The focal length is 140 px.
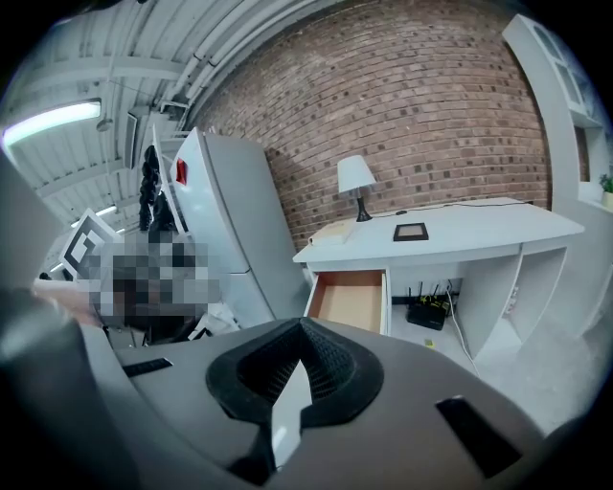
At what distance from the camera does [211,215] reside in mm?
706

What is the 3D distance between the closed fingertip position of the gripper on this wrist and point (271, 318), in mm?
934

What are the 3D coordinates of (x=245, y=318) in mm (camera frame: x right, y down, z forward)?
(-491, 596, 1071)

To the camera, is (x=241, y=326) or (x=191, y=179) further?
(x=241, y=326)

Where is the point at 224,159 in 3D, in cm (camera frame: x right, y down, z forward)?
(-46.1, -49.5, 69.2)

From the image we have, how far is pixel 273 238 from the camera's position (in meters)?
1.005

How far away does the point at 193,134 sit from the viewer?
0.531 meters

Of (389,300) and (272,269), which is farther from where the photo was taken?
(272,269)

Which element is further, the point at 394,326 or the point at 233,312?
the point at 233,312

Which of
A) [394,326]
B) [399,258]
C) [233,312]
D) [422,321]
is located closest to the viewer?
[399,258]

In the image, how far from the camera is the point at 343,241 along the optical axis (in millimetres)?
563

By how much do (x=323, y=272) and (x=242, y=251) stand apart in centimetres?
46.0

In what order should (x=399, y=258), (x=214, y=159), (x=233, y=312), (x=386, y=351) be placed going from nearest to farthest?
1. (x=386, y=351)
2. (x=399, y=258)
3. (x=214, y=159)
4. (x=233, y=312)

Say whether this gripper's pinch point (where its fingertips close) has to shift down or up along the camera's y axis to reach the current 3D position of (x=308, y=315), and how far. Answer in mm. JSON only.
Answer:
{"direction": "down", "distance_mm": 228}

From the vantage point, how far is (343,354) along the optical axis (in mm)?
61

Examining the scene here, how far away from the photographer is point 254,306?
914 mm

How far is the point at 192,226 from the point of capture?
2.811 feet

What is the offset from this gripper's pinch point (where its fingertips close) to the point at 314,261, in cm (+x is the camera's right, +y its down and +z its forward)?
(4.0, 0.4, 41.2)

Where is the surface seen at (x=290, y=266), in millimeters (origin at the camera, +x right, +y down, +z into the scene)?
(-117, 165, 1142)

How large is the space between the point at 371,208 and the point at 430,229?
0.512 metres

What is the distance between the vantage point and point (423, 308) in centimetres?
83.1

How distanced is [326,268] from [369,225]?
0.329m

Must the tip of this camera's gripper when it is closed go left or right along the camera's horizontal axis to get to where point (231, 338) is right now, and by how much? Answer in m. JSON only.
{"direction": "left", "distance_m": 0.035}

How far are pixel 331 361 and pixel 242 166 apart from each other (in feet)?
3.347

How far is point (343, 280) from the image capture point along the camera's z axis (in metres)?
0.639

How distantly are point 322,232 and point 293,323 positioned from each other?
23.40 inches

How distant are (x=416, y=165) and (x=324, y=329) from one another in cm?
102.8
